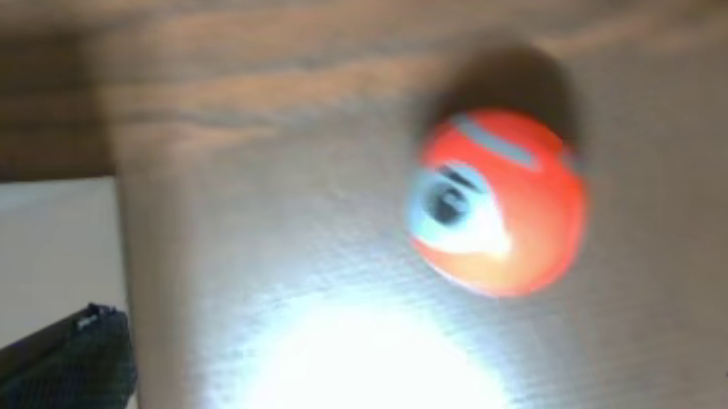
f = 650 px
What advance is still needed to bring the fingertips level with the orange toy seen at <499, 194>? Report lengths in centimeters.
9.2 centimeters

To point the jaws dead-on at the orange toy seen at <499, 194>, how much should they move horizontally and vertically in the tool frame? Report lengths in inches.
right by 0.8 inches and down by 1.0 inches

